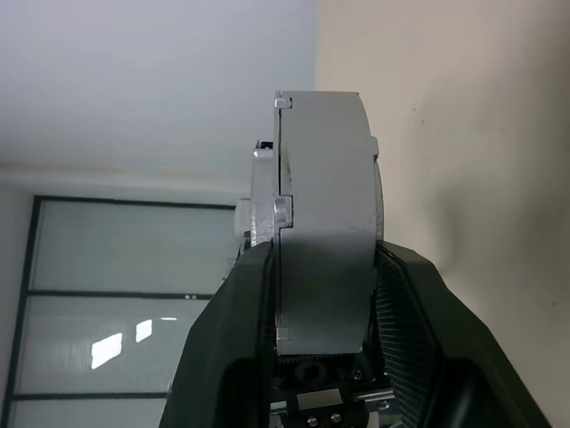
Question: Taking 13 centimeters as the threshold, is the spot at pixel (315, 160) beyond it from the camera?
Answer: No

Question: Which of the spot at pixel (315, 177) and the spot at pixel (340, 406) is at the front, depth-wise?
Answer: The spot at pixel (315, 177)

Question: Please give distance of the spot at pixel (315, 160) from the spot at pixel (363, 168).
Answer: Around 1.3 centimeters

